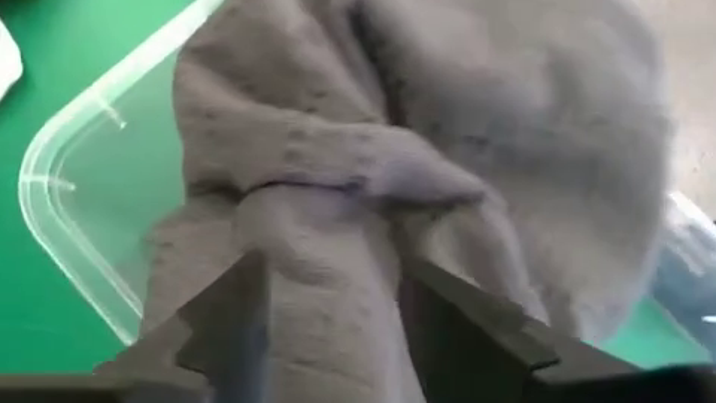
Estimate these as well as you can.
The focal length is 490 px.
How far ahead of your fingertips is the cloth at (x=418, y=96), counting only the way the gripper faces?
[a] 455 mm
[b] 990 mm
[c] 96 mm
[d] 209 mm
c

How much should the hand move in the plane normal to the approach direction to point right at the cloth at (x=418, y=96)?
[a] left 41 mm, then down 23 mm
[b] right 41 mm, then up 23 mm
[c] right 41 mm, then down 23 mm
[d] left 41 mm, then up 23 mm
b

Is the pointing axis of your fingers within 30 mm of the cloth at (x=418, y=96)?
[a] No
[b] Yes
a

